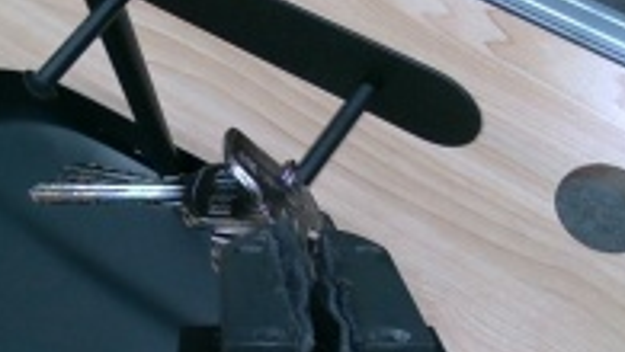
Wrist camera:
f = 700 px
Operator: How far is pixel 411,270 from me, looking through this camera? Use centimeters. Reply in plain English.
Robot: In camera coordinates, pixel 411,270 has a depth of 33.9cm.
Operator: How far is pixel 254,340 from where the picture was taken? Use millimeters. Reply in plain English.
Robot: The camera sees pixel 254,340 at a depth of 78mm.
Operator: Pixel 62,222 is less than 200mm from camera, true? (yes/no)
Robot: No
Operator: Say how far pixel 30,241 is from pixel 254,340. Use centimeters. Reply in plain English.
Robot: In the real scene, pixel 30,241 and pixel 254,340 are separated by 29.1cm, point to point.
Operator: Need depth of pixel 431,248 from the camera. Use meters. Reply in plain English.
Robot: The range from the camera to pixel 431,248 is 0.345m.
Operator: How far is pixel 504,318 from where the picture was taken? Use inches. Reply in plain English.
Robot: The range from the camera to pixel 504,318 is 12.9in.
